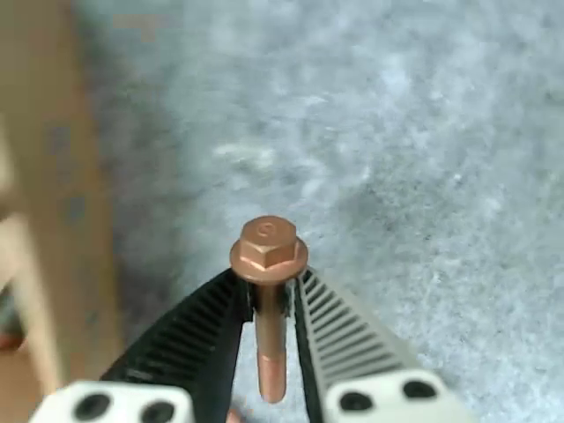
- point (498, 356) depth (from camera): 0.18 m
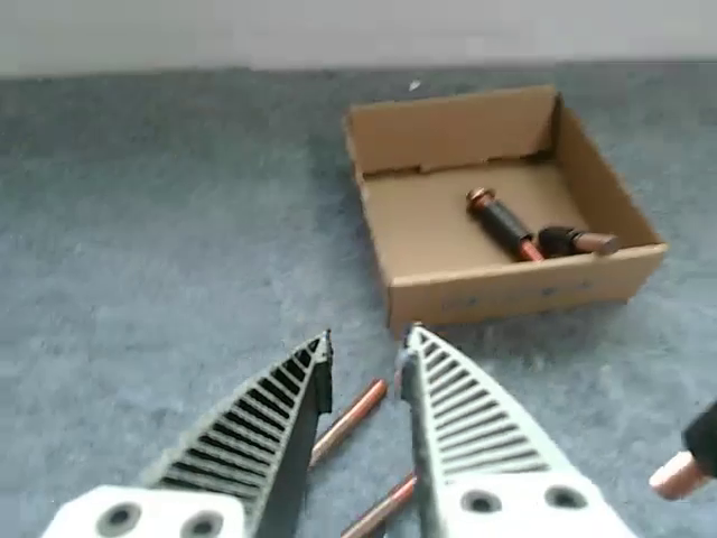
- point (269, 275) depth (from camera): 0.32 m
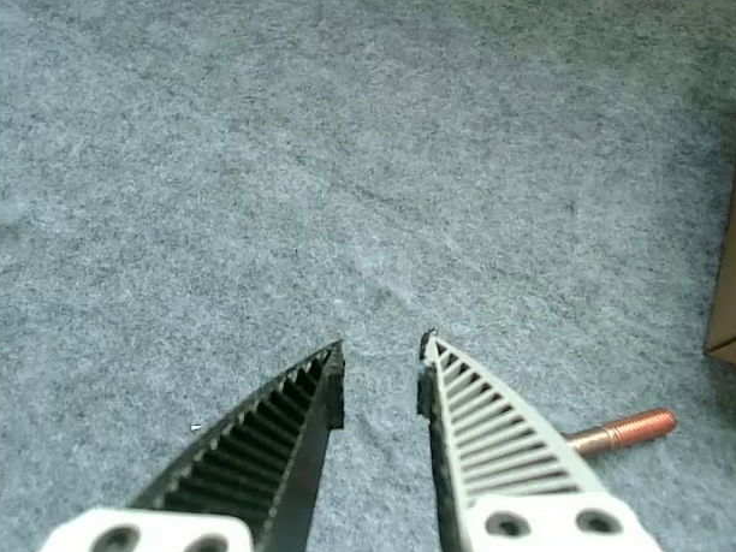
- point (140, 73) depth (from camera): 0.27 m
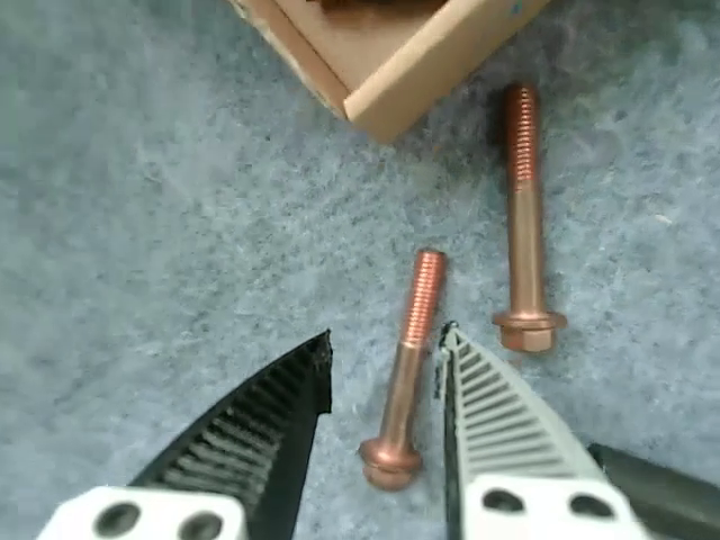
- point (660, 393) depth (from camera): 0.15 m
